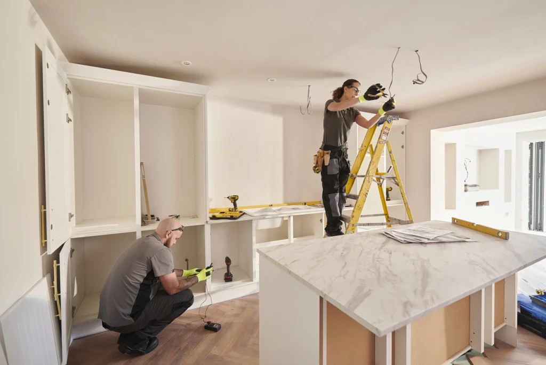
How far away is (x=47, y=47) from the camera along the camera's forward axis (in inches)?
58.4

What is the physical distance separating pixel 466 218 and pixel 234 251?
484 cm

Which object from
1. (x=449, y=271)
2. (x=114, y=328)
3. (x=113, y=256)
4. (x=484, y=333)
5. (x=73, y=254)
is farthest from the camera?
(x=113, y=256)

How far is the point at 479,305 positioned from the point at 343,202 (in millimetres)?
1085

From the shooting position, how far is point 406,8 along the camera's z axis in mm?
1436

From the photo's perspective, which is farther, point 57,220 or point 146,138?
point 146,138

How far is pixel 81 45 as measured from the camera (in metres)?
1.82

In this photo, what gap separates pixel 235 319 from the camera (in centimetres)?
229

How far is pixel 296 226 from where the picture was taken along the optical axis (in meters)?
3.60

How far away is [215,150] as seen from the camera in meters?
3.06

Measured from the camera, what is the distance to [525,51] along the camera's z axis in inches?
78.2

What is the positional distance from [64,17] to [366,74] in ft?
7.83

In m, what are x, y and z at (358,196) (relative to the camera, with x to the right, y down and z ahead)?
(0.72, 0.12, 2.03)

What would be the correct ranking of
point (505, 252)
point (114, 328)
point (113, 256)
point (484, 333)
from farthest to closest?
point (113, 256)
point (114, 328)
point (484, 333)
point (505, 252)

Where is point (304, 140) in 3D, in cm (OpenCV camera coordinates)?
(48, -64, 369)

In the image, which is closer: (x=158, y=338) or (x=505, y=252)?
(x=505, y=252)

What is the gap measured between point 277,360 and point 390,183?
371 centimetres

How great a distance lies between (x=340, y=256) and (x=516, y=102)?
10.6 feet

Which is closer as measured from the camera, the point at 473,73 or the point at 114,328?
the point at 114,328

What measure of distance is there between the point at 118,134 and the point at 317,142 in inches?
104

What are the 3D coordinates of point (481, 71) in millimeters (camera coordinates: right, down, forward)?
(2068, -1093, 2391)

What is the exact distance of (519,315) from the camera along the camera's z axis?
7.03ft

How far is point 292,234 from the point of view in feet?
10.5
